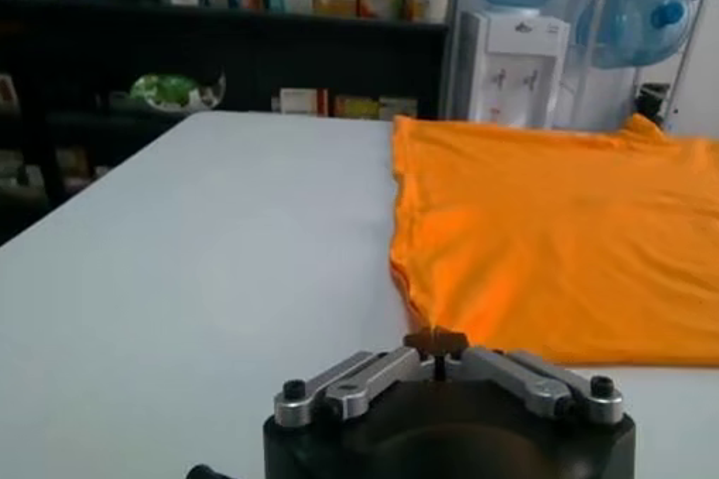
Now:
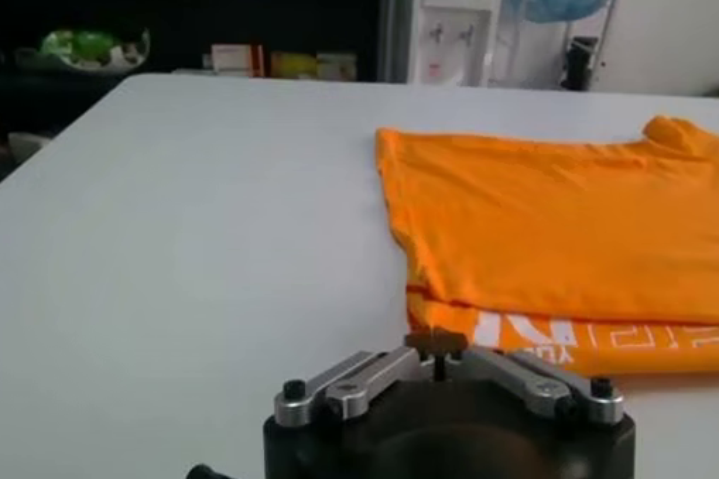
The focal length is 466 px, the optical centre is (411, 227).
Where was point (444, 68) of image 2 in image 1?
[505, 113]
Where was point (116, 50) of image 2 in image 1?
[194, 93]
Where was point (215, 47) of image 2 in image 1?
[283, 90]
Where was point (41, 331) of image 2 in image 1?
[46, 376]
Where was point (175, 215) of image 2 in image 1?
[211, 253]
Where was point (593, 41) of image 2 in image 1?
[665, 87]
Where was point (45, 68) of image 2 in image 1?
[132, 109]
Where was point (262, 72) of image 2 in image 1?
[325, 115]
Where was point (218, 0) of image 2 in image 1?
[289, 48]
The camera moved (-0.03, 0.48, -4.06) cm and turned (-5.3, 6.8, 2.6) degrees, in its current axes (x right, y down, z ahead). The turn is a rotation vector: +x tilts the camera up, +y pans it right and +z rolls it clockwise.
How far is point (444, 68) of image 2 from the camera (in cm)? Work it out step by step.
Match in image 1: (505, 113)
Lens distortion: small
Corrected for the turn = (505, 113) rotated by (5.3, -6.8, -2.6) degrees = (444, 65)
Disparity in y = 65 - 68 = -3 px, too small to triangulate
Depth ≈ 160.8 cm
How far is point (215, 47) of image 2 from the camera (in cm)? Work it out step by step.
Match in image 1: (283, 90)
Lens distortion: small
Corrected for the turn = (283, 90) rotated by (5.3, -6.8, -2.6) degrees = (208, 42)
Disparity in x = 208 - 215 = -7 px, too small to triangulate
Depth ≈ 164.8 cm
